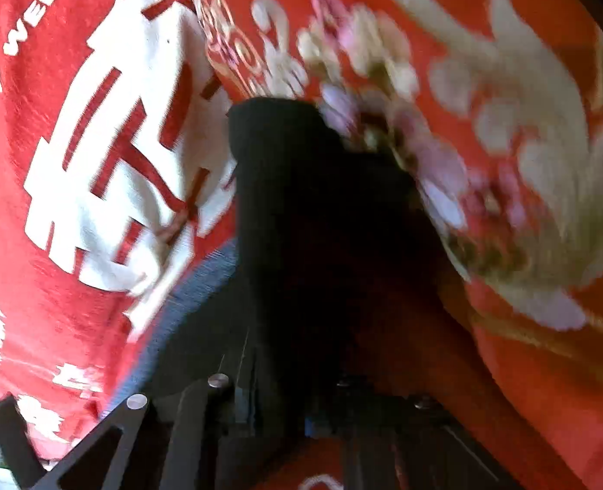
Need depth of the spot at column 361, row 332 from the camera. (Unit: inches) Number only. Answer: 4.6
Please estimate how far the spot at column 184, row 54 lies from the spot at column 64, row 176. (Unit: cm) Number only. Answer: 16.2
